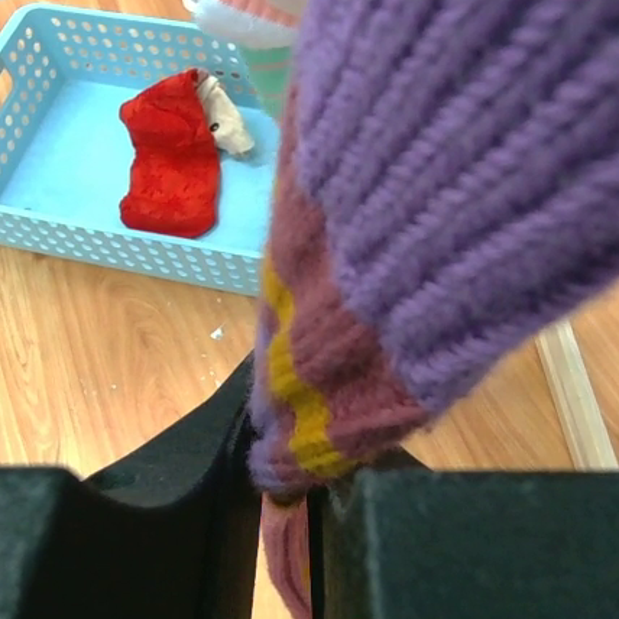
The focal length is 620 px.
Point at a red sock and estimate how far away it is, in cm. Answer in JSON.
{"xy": [167, 207], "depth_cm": 52.0}
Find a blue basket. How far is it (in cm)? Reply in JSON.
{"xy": [31, 178], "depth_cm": 55.4}
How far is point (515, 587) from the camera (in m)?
0.03
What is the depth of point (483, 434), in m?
0.44
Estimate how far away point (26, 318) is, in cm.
49.3
